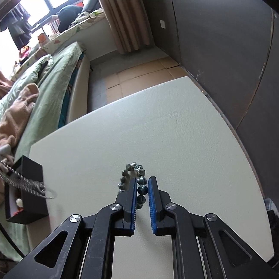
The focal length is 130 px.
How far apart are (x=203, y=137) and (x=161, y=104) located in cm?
9.5

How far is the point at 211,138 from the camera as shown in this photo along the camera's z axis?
0.558 ft

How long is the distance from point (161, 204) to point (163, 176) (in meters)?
0.086

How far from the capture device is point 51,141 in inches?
10.57

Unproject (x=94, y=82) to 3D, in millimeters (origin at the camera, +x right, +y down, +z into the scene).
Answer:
(-461, -596, 1225)

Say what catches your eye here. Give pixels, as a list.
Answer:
- springy metal chain (10, 171)
- square black box (30, 192)

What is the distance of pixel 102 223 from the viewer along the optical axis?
0.200 ft

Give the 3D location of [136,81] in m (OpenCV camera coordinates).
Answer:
(-0.025, -0.489, 1.035)

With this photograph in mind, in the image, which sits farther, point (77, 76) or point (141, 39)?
point (141, 39)

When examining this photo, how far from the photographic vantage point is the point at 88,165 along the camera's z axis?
20.7 cm

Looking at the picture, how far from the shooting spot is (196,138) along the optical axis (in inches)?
7.01

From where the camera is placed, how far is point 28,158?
20.2 centimetres

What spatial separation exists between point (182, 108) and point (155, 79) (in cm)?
89.1

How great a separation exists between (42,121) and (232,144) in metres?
0.539

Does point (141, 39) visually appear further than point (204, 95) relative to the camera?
Yes

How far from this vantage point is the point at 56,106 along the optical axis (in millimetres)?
496

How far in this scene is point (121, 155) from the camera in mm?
200

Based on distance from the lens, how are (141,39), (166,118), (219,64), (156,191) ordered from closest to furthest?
(156,191) < (166,118) < (219,64) < (141,39)
